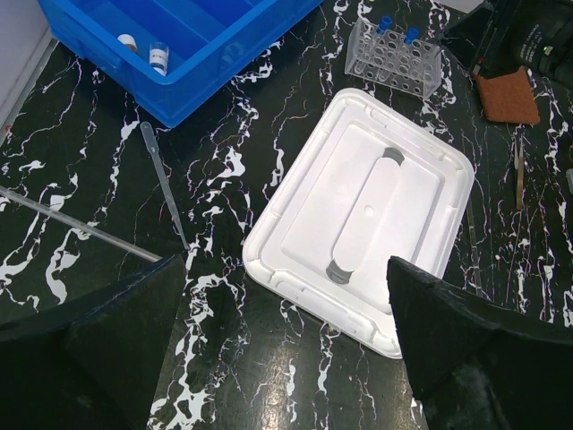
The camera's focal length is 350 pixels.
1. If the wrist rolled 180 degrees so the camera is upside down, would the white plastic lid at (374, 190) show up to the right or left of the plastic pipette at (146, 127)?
left
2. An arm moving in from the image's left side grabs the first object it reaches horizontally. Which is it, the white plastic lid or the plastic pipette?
the plastic pipette
